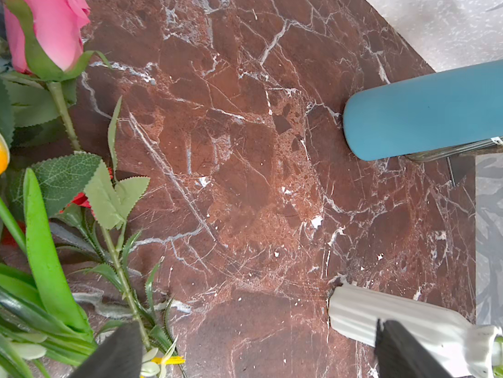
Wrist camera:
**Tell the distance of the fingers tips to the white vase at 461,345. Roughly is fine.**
31 centimetres.

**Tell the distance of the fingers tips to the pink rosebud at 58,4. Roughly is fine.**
20 centimetres.

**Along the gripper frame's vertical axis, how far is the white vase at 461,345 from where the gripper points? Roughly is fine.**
Down: 20 centimetres.

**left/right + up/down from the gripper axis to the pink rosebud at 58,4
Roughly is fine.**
Left: 12 centimetres, up: 8 centimetres.

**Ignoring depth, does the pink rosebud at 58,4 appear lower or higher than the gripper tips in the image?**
Higher.

